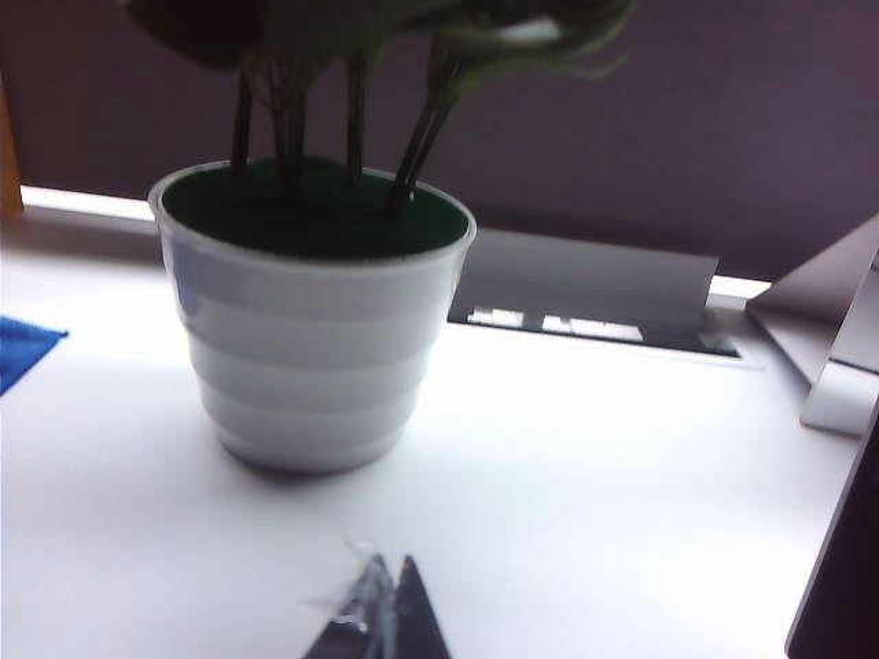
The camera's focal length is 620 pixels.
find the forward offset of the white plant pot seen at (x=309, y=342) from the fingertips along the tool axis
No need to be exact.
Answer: 7 inches.
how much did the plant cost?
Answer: Can't tell its price from the photo.
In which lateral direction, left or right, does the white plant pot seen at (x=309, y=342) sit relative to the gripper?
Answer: Left.
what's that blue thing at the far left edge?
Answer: Looks like a corner of blue cloth
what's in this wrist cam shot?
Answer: A potted plant sits on a white surface, with a bit of blue material at the left edge, a dark object at the right edge and the gripper tips at the bottom.
